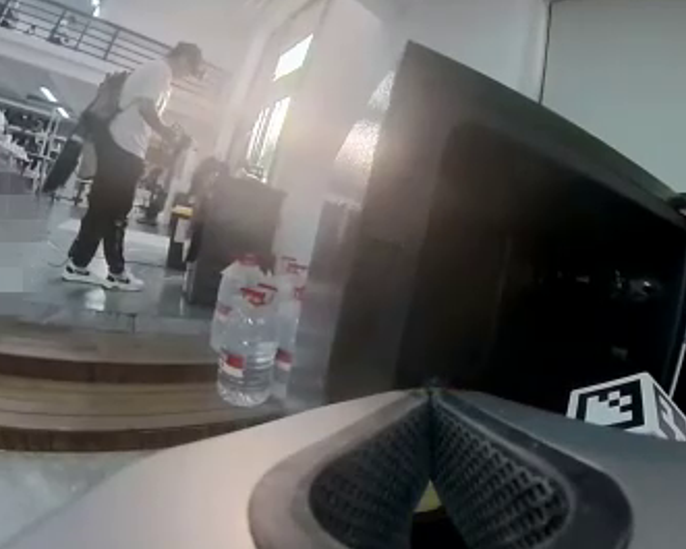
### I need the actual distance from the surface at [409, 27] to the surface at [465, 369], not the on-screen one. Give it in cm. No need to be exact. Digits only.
251

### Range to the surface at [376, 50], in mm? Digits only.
2221

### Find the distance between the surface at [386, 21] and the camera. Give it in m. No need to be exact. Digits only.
2.19

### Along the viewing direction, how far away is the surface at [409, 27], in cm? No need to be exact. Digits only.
195

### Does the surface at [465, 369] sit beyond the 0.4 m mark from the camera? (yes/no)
yes

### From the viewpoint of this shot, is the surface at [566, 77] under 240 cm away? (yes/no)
yes

